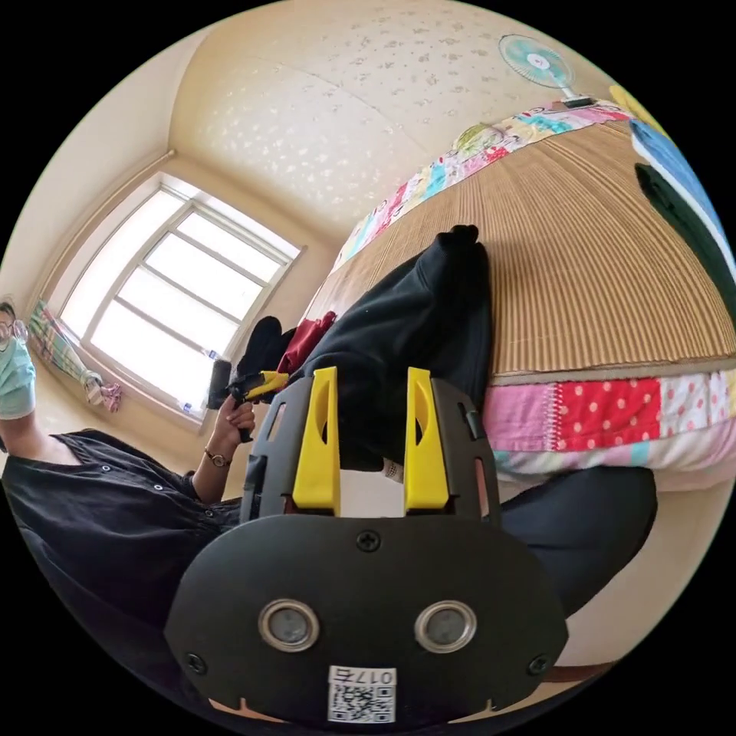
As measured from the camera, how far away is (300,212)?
171.6cm

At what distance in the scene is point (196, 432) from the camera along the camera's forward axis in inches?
54.10

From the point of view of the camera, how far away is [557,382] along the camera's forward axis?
15.4 cm

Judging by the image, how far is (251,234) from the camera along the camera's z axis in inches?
68.28

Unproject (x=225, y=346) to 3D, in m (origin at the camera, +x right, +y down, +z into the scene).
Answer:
(-1.250, -0.256, 1.632)

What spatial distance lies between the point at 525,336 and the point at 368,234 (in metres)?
1.29

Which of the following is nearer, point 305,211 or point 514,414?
point 514,414

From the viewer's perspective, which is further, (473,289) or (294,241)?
(294,241)

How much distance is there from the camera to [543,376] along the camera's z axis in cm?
16.6

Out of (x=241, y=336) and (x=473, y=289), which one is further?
(x=241, y=336)

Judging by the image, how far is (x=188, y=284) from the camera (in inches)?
56.41

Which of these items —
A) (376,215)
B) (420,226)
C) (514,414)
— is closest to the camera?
(514,414)

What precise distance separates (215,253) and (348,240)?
130.8cm

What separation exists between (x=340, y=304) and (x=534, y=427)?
0.80m

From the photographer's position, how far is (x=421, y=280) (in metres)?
0.30

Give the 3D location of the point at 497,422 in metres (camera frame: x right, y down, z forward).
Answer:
(0.135, 0.049, 0.197)

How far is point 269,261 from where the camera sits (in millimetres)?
1903

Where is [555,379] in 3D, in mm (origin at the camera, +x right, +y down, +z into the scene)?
(175, 4, 155)

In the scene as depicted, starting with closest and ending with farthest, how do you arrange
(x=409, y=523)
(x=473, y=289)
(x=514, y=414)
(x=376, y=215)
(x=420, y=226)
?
(x=409, y=523)
(x=514, y=414)
(x=473, y=289)
(x=420, y=226)
(x=376, y=215)

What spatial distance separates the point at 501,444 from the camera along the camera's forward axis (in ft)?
0.63

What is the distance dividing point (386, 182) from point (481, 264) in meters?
1.61

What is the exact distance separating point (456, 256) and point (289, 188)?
2136mm

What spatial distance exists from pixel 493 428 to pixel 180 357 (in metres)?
2.10
